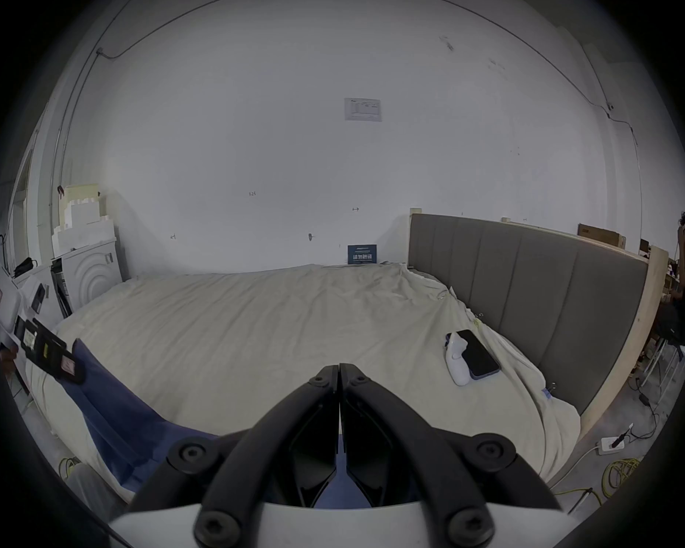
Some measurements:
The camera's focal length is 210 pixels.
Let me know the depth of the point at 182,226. Around 1112 mm.
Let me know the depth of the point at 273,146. Around 1034 mm.
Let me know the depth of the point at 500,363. Around 357 mm.
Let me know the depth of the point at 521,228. Around 377 mm.
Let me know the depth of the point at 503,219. Around 1257 mm.
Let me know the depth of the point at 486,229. Around 502 mm.
